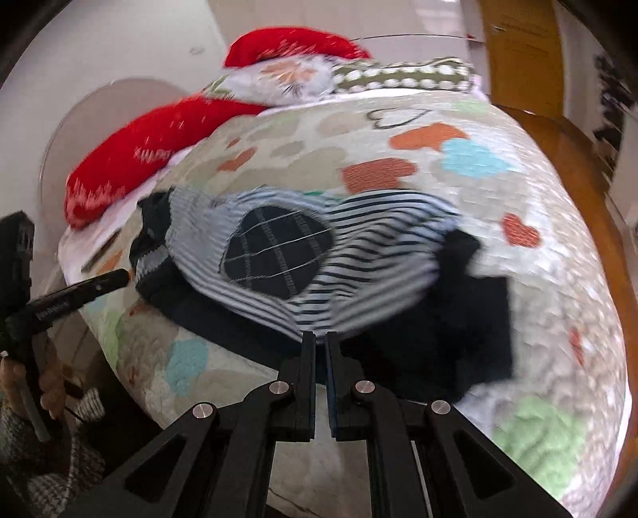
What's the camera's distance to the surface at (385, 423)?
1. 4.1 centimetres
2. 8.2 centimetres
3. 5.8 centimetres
3
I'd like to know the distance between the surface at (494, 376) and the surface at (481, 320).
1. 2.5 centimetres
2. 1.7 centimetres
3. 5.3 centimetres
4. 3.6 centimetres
4
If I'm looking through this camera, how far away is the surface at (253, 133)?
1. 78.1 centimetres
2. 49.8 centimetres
2
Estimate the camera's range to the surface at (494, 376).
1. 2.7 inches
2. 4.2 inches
2
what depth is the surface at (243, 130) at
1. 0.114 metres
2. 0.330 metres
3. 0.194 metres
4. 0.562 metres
4
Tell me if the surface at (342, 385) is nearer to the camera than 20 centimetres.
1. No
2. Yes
2
